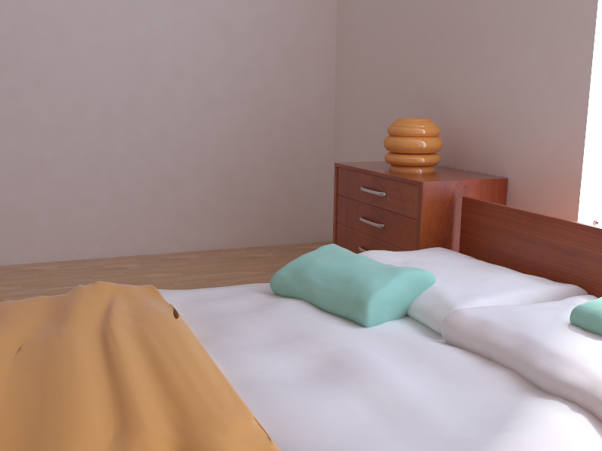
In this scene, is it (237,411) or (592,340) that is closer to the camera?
(237,411)

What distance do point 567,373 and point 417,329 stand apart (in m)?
0.54

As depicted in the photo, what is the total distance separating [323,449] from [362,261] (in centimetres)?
97

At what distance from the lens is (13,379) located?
147cm

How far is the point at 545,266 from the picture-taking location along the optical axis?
7.52 feet

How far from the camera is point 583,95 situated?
242cm

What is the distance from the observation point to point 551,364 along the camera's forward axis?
151 centimetres

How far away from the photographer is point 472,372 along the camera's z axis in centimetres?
160

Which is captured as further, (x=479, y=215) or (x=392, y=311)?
(x=479, y=215)

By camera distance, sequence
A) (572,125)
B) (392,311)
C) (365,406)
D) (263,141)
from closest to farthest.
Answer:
(365,406), (392,311), (572,125), (263,141)

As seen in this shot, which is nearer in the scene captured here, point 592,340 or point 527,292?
point 592,340

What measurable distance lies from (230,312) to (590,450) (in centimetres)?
106

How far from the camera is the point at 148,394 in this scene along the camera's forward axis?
1.37 m

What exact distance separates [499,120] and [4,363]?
215 centimetres

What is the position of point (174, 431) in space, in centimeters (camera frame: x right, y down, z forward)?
(-24, 38, 124)

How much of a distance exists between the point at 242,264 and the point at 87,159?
3.53ft

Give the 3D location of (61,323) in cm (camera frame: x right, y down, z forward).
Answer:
(-65, 27, 180)

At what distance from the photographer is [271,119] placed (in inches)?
164

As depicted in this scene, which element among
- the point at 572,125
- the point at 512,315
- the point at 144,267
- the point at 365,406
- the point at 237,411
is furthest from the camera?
the point at 144,267

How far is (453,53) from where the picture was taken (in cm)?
311

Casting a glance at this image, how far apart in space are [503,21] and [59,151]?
7.93 ft

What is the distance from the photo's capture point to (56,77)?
143 inches

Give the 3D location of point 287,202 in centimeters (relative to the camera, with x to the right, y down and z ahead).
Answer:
(-9, -15, 430)
